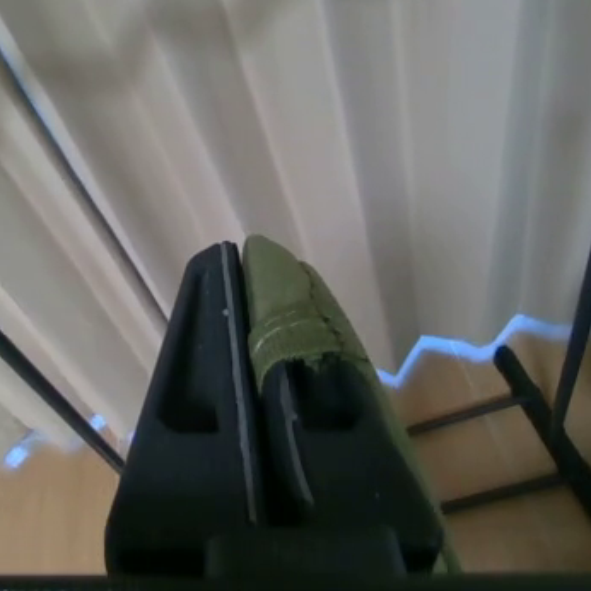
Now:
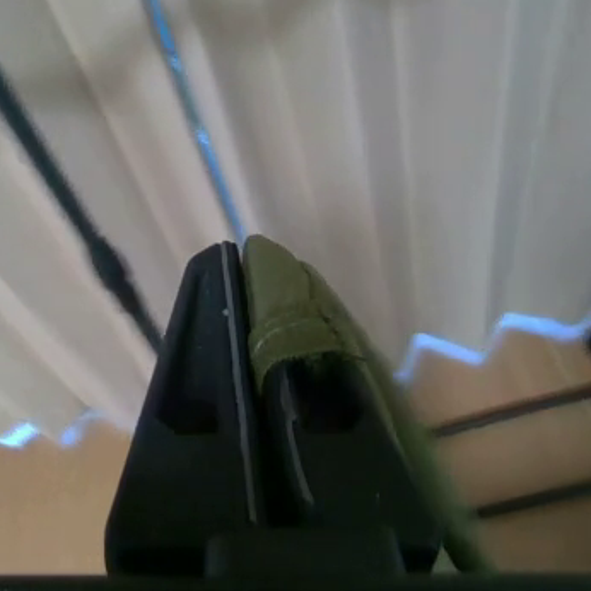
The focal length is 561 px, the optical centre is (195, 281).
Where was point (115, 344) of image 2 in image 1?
[42, 367]
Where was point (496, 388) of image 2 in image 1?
[408, 404]
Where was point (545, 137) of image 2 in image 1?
[408, 166]
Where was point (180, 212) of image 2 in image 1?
[76, 243]
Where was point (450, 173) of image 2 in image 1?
[321, 201]
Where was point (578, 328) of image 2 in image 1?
[485, 345]
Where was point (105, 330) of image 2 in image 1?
[30, 354]
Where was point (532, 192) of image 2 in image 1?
[409, 216]
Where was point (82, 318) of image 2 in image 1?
hidden
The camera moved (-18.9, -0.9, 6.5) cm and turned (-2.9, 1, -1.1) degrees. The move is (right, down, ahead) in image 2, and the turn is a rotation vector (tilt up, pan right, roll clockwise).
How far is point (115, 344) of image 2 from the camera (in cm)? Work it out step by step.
In image 1: (42, 367)
Lens distortion: small
With the camera's turn undone = (42, 367) rotated by (2.9, -1, 1.1) degrees = (31, 335)
Parallax in x = 31 - 115 = -84 px
Pixels from centre = 31 - 195 = -164 px
Depth = (focal length * move right - pixels from centre * move ahead) / parallax = (561 * (-18.9) - (-164) * 6.5) / (-84) = (-10602.9 - (-1066)) / (-84) = -9536.9 / (-84) = 113.5 cm
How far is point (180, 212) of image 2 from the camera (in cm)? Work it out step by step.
In image 1: (76, 243)
Lens distortion: small
With the camera's turn undone = (76, 243) rotated by (2.9, -1, 1.1) degrees = (66, 212)
Parallax in x = 66 - 180 = -114 px
Pixels from centre = 66 - 195 = -129 px
Depth = (focal length * move right - pixels from centre * move ahead) / parallax = (561 * (-18.9) - (-129) * 6.5) / (-114) = (-10602.9 - (-838.5)) / (-114) = -9764.4 / (-114) = 85.7 cm
